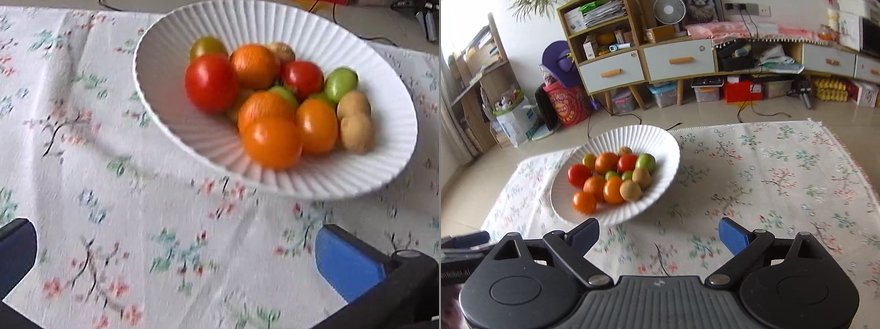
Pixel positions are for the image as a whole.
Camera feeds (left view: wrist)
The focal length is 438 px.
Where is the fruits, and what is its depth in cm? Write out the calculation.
Pixel: (272, 103)
Endpoints: (237, 115), (291, 102)
Span in pixels = sqrt((291 - 237)^2 + (115 - 102)^2) = 56 px
True span ≈ 3.6 cm
Distance from the camera = focal length * true span / span in pixels = 438 * 3.6 / 56 = 28.2 cm
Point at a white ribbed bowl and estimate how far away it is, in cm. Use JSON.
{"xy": [383, 158], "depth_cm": 26.0}
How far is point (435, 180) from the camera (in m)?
0.308
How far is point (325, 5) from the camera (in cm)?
120.5
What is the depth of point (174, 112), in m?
0.271
